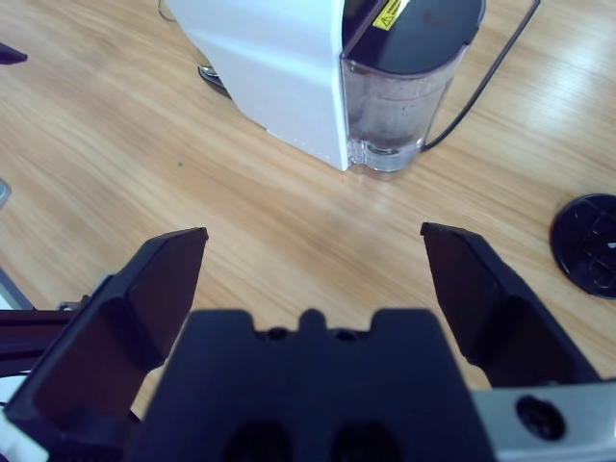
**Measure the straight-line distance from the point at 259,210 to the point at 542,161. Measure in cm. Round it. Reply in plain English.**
34 cm

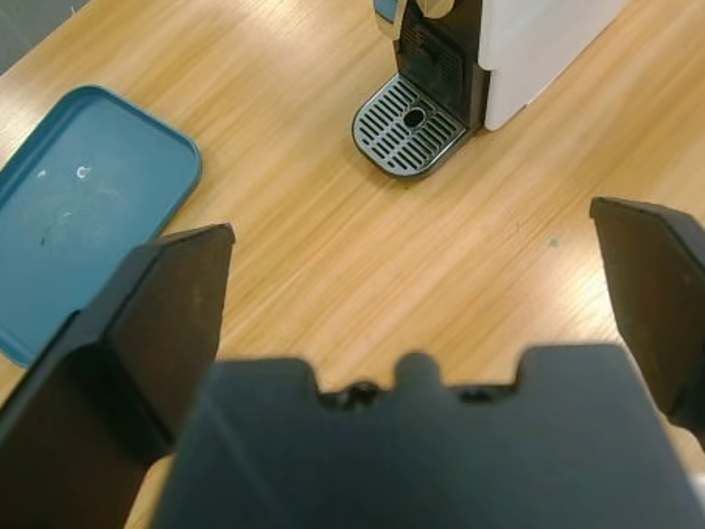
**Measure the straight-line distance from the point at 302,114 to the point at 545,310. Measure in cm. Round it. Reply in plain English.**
28 cm

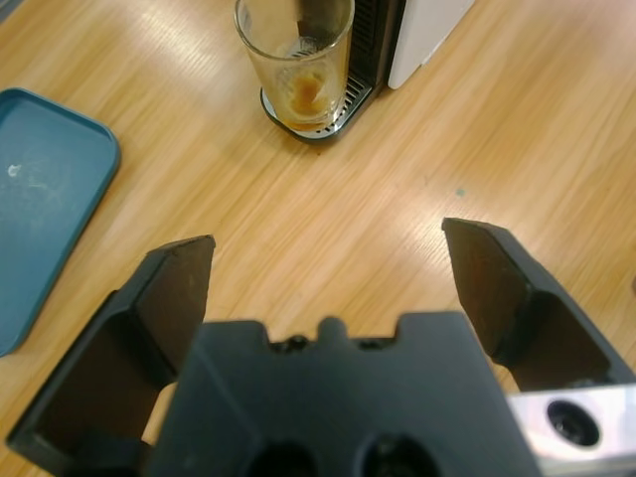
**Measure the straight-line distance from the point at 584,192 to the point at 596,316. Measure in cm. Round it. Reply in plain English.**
11 cm

